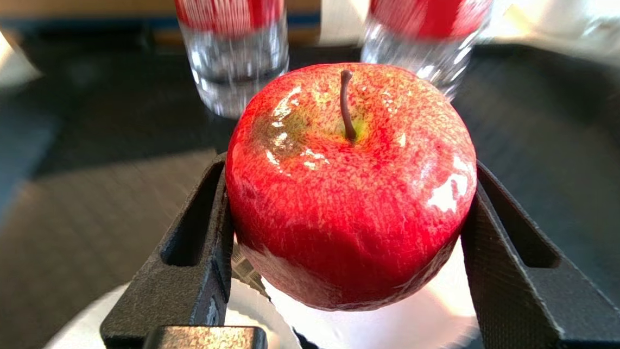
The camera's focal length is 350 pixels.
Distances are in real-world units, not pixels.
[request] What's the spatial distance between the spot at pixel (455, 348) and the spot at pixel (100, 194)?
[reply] 8.3 in
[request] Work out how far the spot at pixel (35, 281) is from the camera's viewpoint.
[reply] 7.0 in
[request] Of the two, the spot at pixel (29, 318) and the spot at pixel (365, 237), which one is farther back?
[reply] the spot at pixel (29, 318)
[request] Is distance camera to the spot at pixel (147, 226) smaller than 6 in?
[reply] no
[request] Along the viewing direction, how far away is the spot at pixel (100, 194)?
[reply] 8.4 in
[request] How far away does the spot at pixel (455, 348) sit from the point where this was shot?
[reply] 6.0 in
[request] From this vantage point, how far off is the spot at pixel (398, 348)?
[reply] 6.0 in
